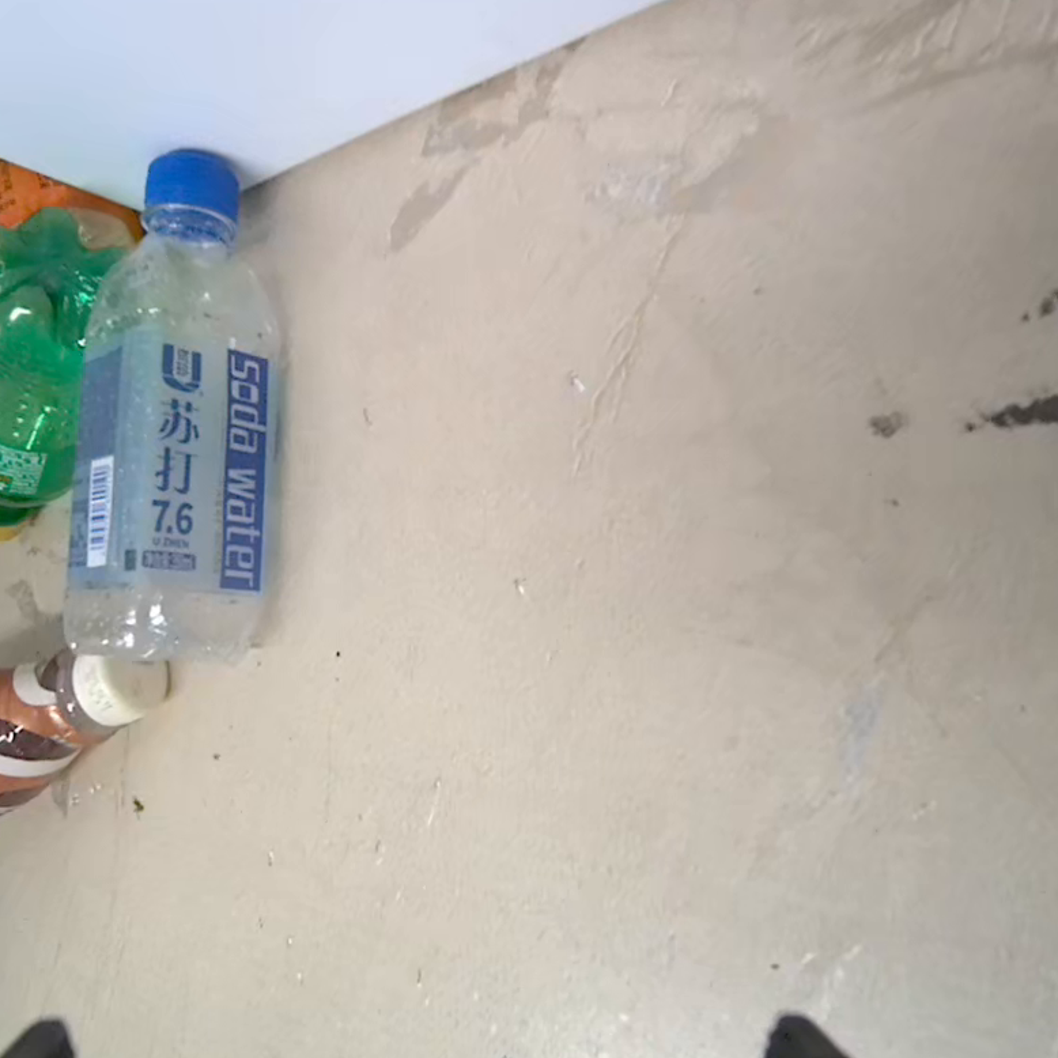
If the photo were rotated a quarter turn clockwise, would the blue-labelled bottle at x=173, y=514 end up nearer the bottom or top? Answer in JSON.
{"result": "top"}

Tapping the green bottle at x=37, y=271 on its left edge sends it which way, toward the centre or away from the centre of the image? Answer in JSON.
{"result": "toward the centre"}

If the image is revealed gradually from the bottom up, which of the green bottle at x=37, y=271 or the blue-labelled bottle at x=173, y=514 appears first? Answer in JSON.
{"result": "the blue-labelled bottle"}

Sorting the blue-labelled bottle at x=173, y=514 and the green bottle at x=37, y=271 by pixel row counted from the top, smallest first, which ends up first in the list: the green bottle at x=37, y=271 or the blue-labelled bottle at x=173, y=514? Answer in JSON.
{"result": "the green bottle"}

